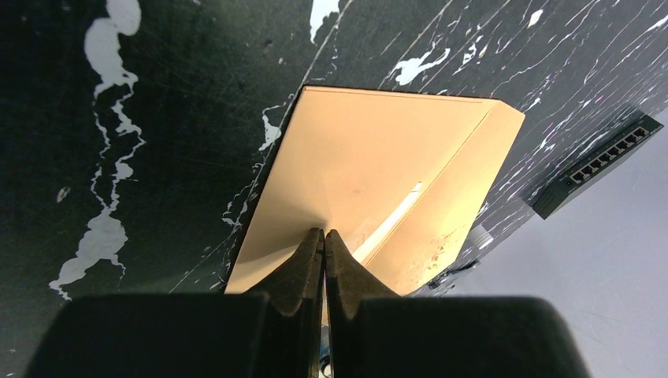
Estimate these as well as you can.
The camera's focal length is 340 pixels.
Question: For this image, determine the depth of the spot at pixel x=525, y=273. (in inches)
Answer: 27.3 in.

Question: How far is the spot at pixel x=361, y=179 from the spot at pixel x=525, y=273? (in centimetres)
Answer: 70.5 cm.

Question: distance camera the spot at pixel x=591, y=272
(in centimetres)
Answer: 61.9 cm.

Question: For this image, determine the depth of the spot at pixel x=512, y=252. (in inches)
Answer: 27.8 in.

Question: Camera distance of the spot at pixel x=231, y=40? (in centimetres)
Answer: 6.4 cm.

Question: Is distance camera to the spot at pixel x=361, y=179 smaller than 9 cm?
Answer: Nope.

